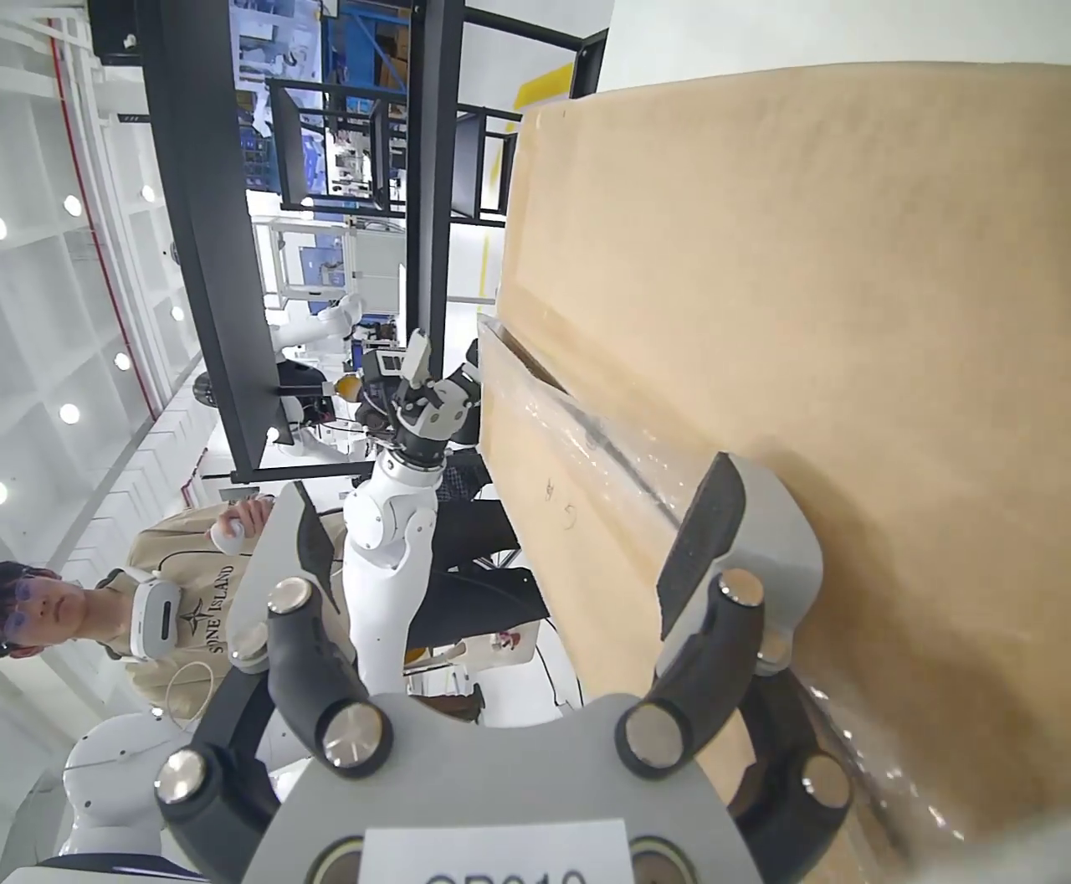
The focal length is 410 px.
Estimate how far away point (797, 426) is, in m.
0.090
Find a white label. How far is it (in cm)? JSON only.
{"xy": [559, 851], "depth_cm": 4.6}
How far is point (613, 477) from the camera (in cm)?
15.5
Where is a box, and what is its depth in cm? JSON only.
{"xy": [831, 284], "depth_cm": 8.0}
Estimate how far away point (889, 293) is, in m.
0.070
